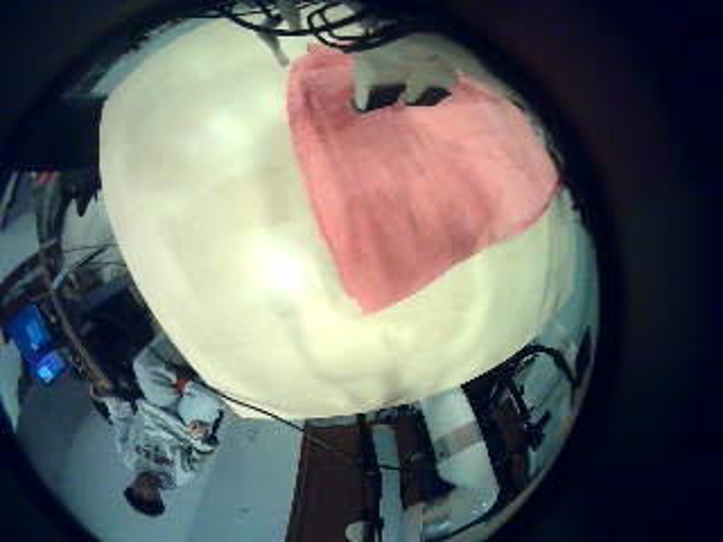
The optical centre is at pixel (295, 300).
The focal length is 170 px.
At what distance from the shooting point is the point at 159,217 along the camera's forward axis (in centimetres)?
14.1

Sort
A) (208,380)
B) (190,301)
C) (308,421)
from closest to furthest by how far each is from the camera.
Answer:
(190,301), (208,380), (308,421)

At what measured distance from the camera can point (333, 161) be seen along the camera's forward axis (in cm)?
8.9

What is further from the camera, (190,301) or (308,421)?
(308,421)

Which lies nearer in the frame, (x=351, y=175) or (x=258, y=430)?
(x=351, y=175)

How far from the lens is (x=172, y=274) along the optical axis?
0.172 metres

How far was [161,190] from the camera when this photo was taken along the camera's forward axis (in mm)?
127

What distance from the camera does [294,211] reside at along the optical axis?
127mm

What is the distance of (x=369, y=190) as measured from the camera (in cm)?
9.3

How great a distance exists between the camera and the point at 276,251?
14.6cm

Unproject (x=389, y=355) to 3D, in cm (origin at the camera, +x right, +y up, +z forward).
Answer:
(11.6, -6.8, 18.5)

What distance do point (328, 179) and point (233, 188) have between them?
0.267 feet

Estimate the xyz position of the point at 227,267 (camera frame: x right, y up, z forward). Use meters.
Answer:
(-0.068, 0.033, 0.159)

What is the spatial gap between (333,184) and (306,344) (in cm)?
16.0

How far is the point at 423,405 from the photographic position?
0.256 m

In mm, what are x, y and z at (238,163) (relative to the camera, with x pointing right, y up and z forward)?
(-48, 115, 112)

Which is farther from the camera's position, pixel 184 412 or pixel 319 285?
pixel 184 412

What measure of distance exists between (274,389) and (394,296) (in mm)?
223

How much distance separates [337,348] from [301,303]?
72 mm

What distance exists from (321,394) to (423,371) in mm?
155

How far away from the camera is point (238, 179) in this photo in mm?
119

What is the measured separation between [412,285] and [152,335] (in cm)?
196.7

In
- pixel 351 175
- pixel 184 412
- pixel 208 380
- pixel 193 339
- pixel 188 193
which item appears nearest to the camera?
pixel 351 175
